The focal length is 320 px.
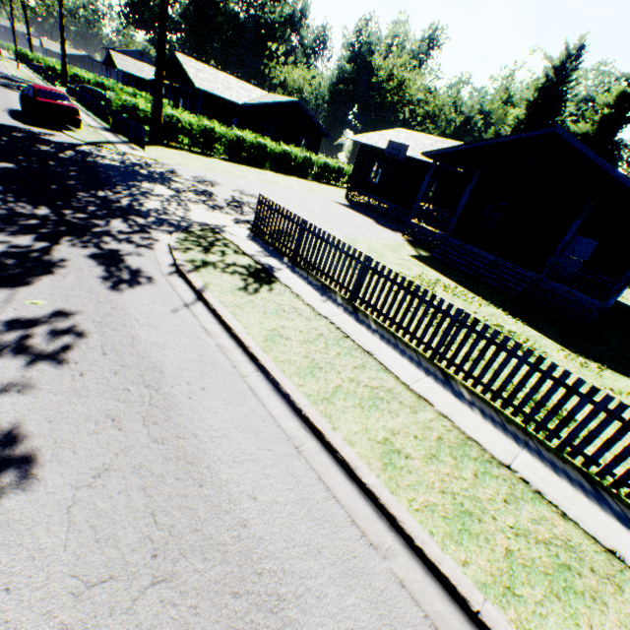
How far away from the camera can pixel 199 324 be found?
5.39 meters

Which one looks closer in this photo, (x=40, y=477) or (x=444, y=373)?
(x=40, y=477)

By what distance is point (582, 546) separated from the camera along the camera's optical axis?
3660 millimetres

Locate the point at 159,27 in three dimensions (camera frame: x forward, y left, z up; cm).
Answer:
(1889, 930, 1727)

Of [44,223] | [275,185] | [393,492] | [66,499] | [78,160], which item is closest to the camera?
[66,499]

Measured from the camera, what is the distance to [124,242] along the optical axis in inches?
283

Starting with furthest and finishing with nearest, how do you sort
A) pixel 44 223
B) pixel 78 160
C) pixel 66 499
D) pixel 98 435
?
pixel 78 160 → pixel 44 223 → pixel 98 435 → pixel 66 499

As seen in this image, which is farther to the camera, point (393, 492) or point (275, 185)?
point (275, 185)

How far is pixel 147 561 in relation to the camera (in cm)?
247

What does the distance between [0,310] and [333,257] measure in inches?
252

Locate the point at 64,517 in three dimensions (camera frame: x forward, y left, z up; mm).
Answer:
(2557, 2033, -1642)

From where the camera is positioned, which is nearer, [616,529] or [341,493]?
[341,493]

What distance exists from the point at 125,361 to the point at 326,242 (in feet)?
18.7

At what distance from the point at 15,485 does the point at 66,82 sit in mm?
59376

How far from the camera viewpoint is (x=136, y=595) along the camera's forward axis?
2293 millimetres

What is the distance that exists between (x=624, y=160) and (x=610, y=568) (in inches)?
4435

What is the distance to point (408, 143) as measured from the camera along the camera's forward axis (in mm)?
24906

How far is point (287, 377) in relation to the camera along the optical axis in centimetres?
470

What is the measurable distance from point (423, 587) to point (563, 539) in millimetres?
2035

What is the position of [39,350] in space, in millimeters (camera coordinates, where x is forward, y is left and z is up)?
(3910, 3415, -446)

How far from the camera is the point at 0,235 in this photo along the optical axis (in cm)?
589

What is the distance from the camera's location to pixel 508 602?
290 cm

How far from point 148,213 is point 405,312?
7853 millimetres
